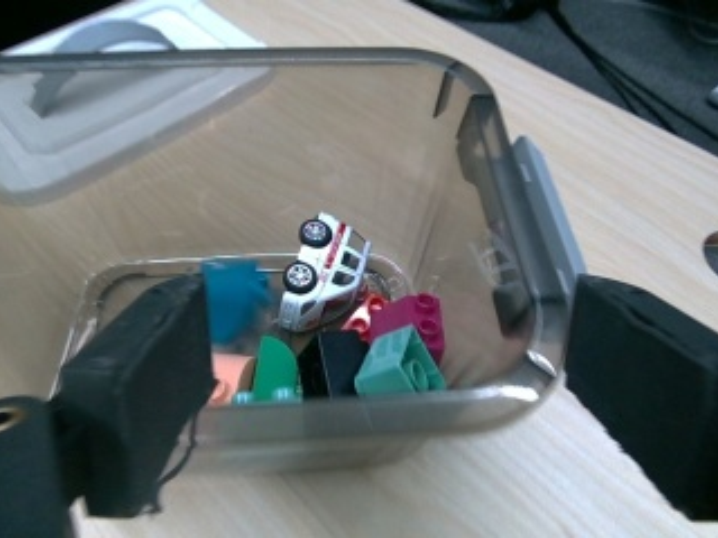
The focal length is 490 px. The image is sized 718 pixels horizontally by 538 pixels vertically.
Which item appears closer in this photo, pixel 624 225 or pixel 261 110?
pixel 261 110

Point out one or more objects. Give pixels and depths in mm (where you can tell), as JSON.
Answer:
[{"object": "green brick", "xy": [398, 368], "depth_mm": 180}, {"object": "white toy car", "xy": [324, 270], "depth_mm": 246}, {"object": "black block", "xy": [337, 362], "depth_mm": 201}, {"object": "magenta brick", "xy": [411, 321]}, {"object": "box", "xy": [476, 158], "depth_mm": 187}]

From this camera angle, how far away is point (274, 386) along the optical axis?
0.218 metres

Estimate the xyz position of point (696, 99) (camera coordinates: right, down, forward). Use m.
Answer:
(0.957, -0.481, 1.401)

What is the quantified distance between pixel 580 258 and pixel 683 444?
0.115 metres

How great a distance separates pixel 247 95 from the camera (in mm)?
224

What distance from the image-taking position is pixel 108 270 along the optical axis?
0.969ft

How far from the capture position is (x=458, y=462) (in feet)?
0.791

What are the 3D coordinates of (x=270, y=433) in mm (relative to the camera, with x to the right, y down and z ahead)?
(-22, 41, 119)

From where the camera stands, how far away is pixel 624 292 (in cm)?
8.6

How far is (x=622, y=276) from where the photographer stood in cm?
30.6

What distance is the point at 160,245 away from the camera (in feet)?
0.959

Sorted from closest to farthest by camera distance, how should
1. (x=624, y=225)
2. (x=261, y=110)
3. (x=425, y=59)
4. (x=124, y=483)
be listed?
(x=124, y=483), (x=425, y=59), (x=261, y=110), (x=624, y=225)

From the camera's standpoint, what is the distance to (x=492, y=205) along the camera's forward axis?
17.3cm

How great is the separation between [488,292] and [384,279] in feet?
0.402

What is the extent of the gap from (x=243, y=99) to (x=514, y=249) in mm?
145

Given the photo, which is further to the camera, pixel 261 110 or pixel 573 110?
pixel 573 110

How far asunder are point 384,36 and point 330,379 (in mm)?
360
